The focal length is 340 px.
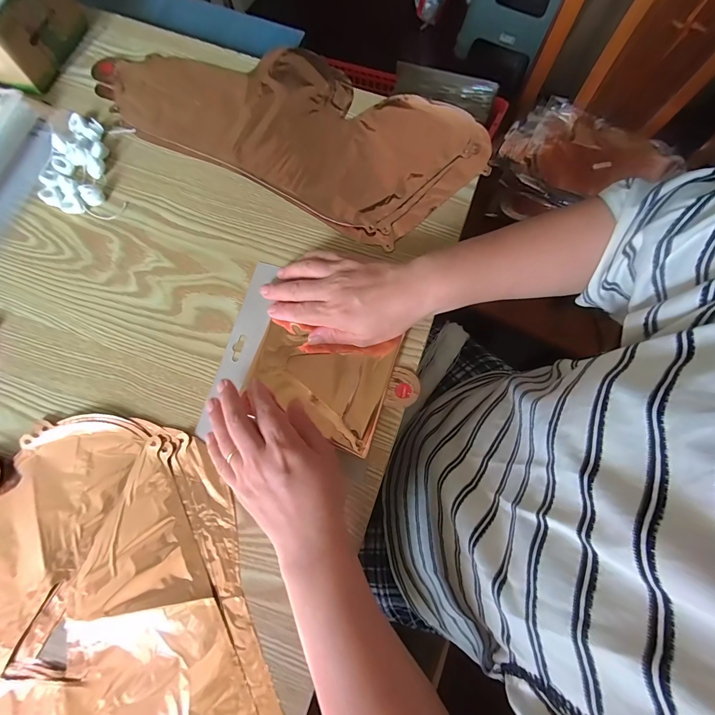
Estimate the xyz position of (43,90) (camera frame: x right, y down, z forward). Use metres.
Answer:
(-0.381, -0.324, 0.418)

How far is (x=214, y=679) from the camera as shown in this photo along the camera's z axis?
27.9 centimetres

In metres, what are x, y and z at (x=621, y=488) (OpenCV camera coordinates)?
(0.145, 0.072, 0.189)

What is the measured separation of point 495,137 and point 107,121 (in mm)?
721

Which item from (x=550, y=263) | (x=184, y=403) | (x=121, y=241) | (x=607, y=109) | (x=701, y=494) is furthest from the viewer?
(x=607, y=109)

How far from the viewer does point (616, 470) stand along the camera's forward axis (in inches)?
7.78

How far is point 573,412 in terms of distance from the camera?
0.236 metres

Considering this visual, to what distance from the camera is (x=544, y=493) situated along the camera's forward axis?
0.765 ft

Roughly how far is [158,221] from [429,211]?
30.3 cm

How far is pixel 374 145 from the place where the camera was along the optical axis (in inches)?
16.11

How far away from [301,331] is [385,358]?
9.0 cm

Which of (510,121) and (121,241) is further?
(510,121)

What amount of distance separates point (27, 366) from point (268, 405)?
0.264 meters

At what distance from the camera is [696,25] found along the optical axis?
60.0 cm

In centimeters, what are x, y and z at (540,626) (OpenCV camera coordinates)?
(10.2, 14.9, 19.1)

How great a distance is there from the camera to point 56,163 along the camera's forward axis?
0.387 m

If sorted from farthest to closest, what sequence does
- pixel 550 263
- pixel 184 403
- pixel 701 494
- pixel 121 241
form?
pixel 121 241 > pixel 184 403 > pixel 550 263 > pixel 701 494

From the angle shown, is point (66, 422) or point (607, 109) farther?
point (607, 109)

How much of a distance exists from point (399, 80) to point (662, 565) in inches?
35.42

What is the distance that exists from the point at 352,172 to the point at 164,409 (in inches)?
12.94

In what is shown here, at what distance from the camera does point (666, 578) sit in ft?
0.500

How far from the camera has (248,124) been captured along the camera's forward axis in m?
0.408
